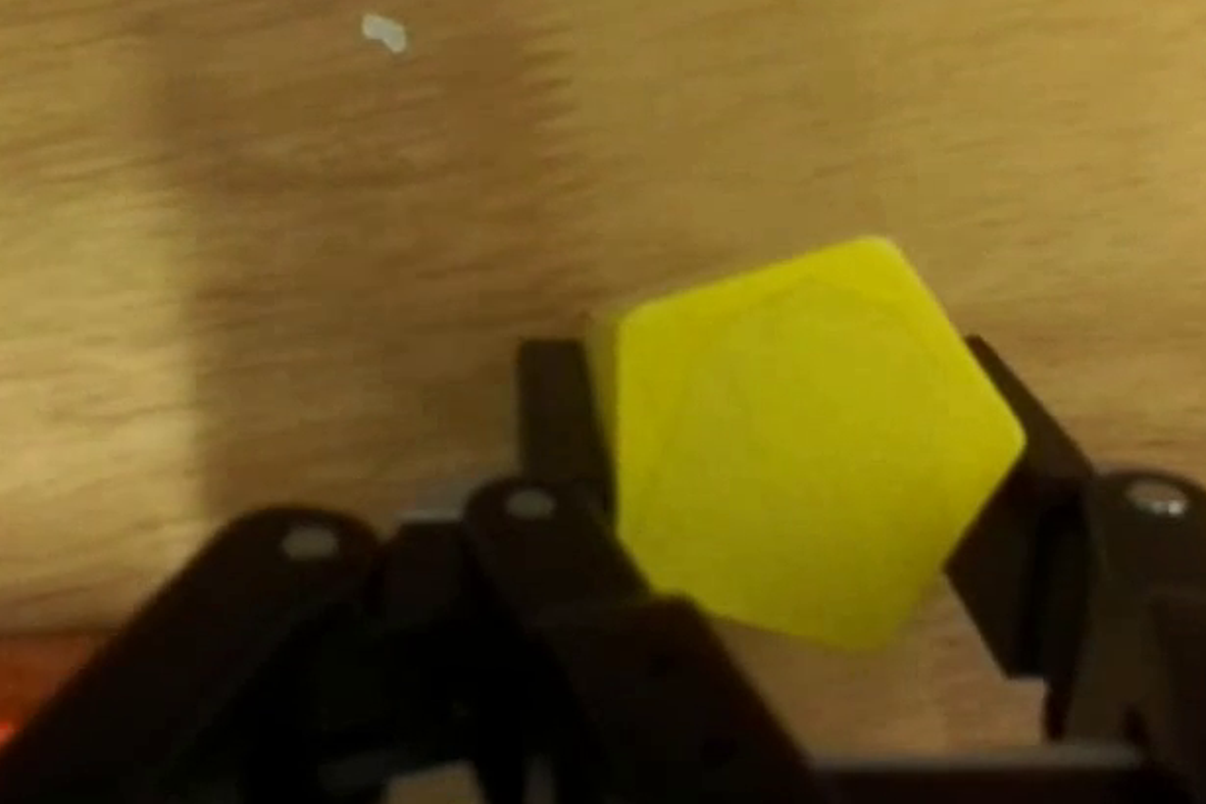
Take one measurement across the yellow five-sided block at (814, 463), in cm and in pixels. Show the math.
Physical span ≈ 3.9 cm
Opposite edges: (756, 269), (870, 648)
Apparent span = √((870 - 756)² + (648 - 269)²) = 396 px
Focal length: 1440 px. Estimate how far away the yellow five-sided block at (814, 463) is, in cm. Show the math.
Distance from the camera = focal length × physical span / apparent span = 1440 × 3.9 / 396 = 14.2 cm
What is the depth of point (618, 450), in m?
0.140
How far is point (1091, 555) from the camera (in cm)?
12.2
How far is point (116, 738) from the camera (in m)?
0.094
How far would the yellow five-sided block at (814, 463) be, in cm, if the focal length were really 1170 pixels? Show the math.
Distance from the camera = focal length × physical span / apparent span = 1170 × 3.9 / 396 = 11.5 cm
